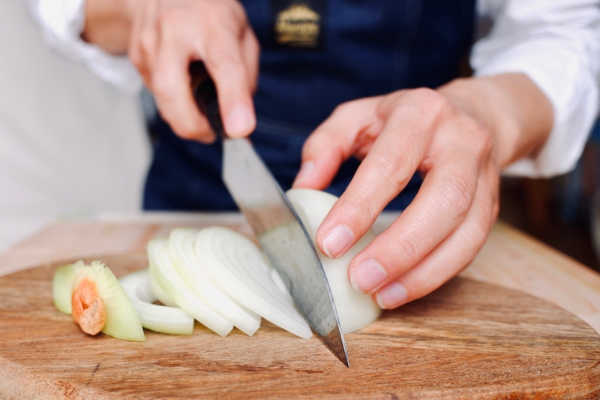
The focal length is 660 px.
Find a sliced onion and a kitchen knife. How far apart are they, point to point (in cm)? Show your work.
Sliced onion: pixel (337, 267), depth: about 36.3 cm
Kitchen knife: pixel (273, 221), depth: about 39.9 cm
Offset in the image plane: about 4.4 cm
Depth offset = 39.9 - 36.3 = 3.6 cm
Distance = sqrt(offset in the image plane^2 + depth offset^2) = sqrt(4.4^2 + 3.6^2) = 5.7 cm
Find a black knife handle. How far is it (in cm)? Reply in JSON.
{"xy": [206, 96], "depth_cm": 45.6}
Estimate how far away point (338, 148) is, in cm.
41.6
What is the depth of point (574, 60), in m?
0.501
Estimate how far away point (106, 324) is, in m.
0.345
